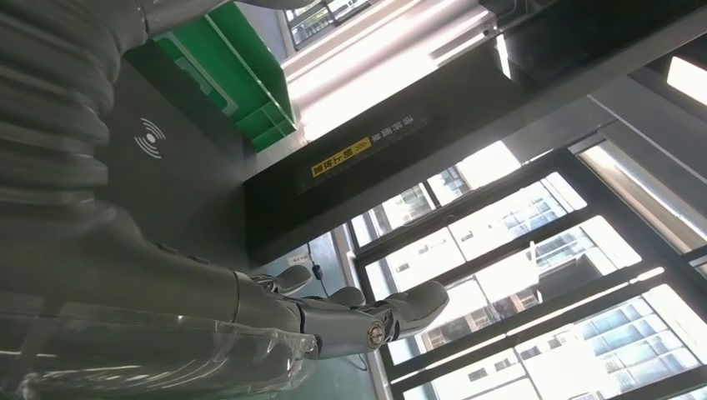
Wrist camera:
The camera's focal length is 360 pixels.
[request] What's the depth of the spot at 200,252 in this frame? Use centimetres.
[reply] 39
[request] Find the depth of the spot at 258,270. Use centimetres.
[reply] 49
[request] How far is the spot at 200,252 to the spot at 258,270? Use centimetres.
[reply] 11
[request] how far away is the spot at 585,70 from the camera in this shot
Use centimetres.
[reply] 40
